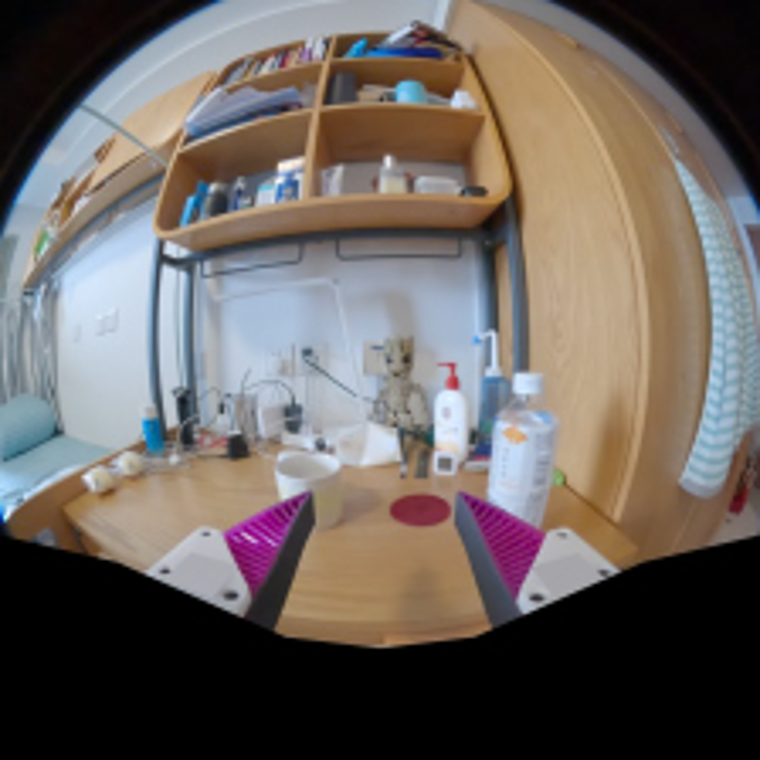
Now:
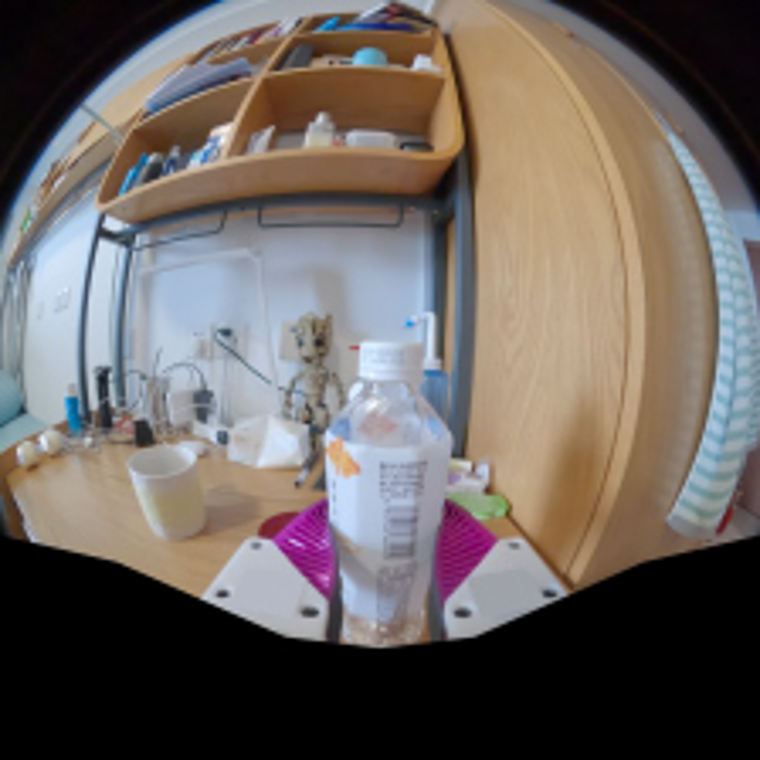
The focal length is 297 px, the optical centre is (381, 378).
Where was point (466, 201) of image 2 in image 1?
[515, 236]
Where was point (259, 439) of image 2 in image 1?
[362, 442]
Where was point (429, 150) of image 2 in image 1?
[484, 194]
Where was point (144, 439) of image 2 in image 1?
[239, 452]
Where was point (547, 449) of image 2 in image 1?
[591, 431]
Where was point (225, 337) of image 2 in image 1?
[308, 356]
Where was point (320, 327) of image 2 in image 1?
[407, 346]
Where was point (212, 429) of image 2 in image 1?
[306, 438]
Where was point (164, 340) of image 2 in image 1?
[241, 361]
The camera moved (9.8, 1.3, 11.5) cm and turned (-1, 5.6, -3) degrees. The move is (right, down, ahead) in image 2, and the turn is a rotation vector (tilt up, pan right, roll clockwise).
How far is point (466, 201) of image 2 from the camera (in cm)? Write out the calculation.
Same point in image 1: (515, 236)
Lens distortion: too large to triangulate
Depth ≈ 43.2 cm
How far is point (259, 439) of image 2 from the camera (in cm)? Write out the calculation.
Same point in image 1: (362, 442)
Lens distortion: too large to triangulate
Depth ≈ 44.1 cm
